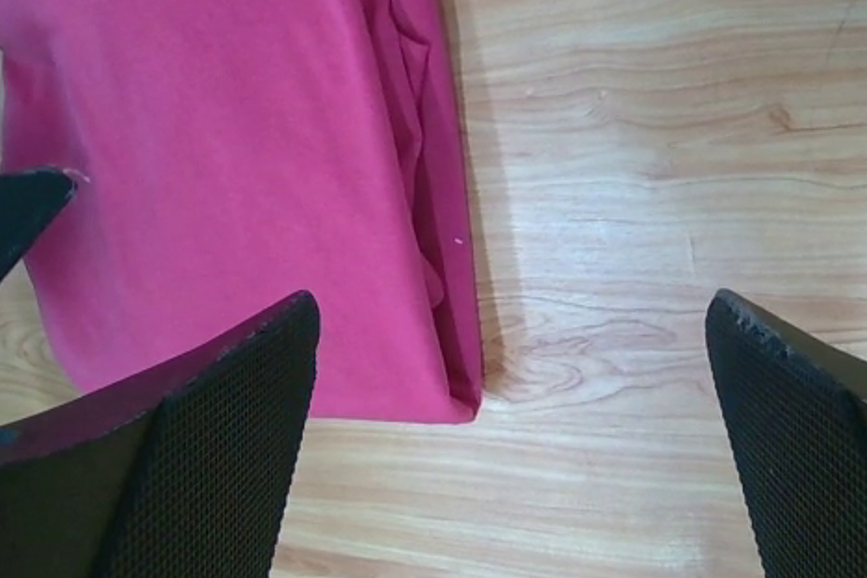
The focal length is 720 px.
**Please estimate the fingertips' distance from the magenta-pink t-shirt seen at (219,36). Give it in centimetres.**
15

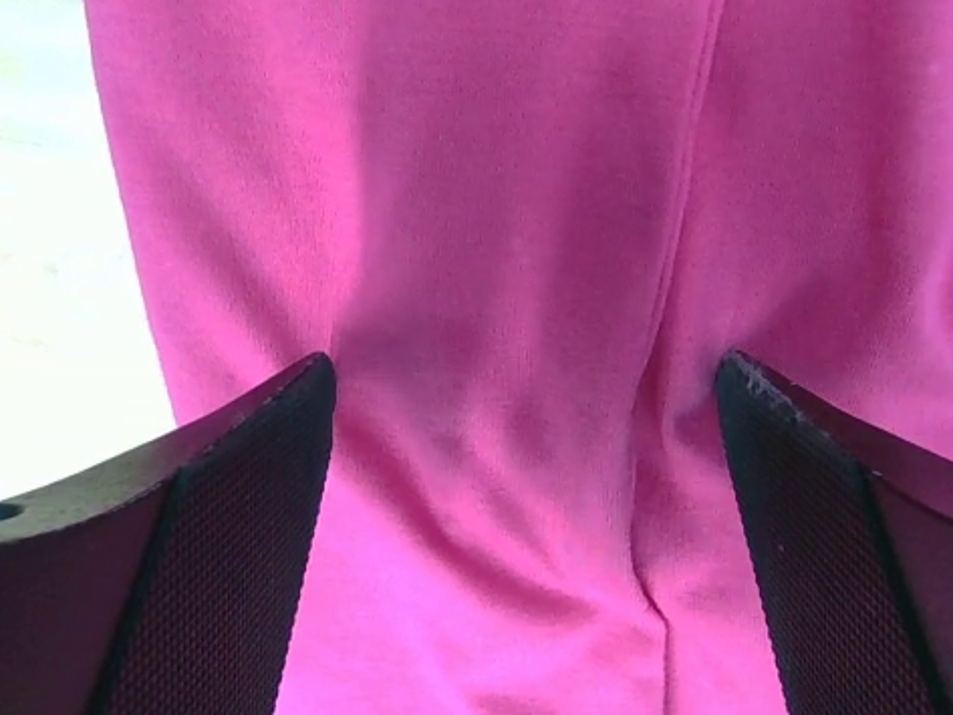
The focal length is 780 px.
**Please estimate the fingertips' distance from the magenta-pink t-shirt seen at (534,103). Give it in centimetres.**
5

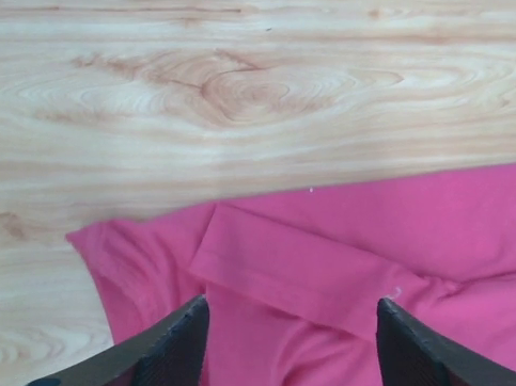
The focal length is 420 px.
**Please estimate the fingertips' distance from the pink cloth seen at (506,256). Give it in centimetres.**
24

